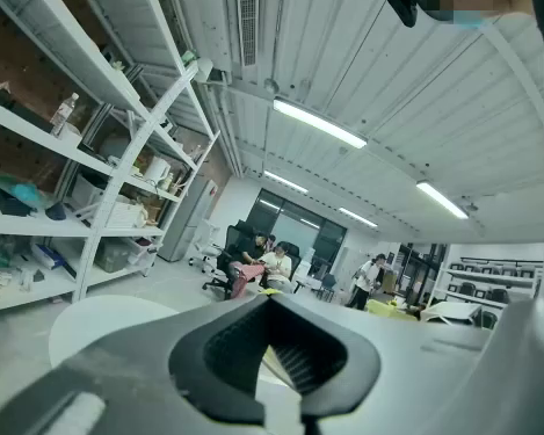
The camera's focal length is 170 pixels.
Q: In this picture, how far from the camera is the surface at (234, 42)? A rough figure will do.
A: 48 inches
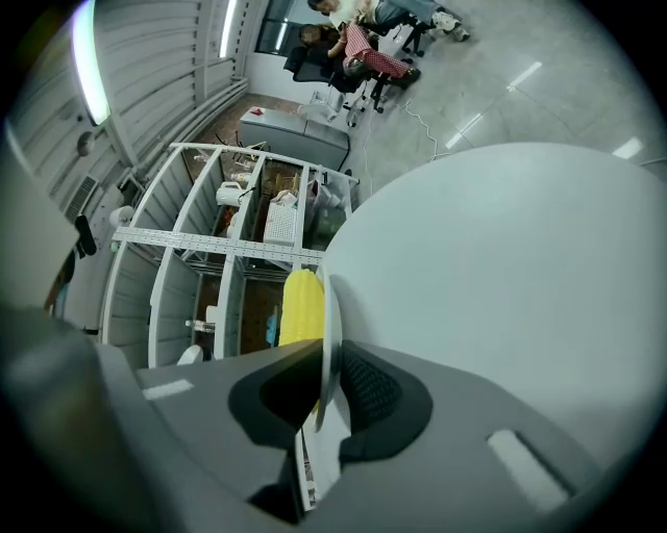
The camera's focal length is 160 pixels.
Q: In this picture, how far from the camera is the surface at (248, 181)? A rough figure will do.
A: 44 inches
